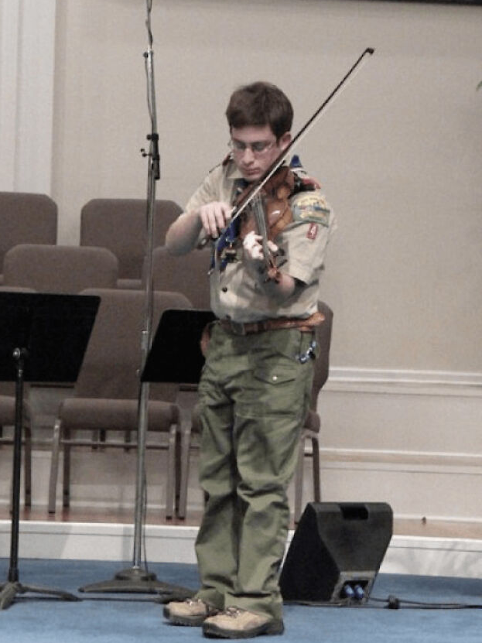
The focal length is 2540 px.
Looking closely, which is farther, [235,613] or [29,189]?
[29,189]

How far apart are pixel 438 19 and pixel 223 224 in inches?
323

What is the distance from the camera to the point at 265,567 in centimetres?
630

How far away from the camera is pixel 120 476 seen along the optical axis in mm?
10369

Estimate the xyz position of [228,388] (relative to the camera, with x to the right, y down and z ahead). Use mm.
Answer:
(-31, 169, 6442)

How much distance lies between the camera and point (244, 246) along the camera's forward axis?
5832 millimetres

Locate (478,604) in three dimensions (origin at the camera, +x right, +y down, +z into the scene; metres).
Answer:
(0.70, 0.83, 7.46)

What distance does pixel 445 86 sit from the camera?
1382 centimetres

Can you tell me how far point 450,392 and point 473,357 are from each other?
2.57ft

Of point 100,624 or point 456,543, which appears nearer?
point 100,624

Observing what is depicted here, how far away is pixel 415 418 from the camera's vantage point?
12.7 m

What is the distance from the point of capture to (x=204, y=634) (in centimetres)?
621

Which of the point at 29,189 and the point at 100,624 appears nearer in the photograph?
the point at 100,624

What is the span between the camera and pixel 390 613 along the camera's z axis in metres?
7.04

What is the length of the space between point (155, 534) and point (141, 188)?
517 cm

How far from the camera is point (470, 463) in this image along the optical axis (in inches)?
436

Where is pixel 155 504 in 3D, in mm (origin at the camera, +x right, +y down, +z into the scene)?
(-346, 746, 10330)

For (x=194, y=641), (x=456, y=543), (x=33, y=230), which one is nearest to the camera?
(x=194, y=641)

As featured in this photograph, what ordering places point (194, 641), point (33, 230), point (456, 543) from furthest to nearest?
point (33, 230) → point (456, 543) → point (194, 641)

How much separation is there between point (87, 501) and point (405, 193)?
4.06 meters

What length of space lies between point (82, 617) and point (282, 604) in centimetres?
68

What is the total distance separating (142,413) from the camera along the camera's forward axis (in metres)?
7.87

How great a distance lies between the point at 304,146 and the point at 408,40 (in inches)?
32.7
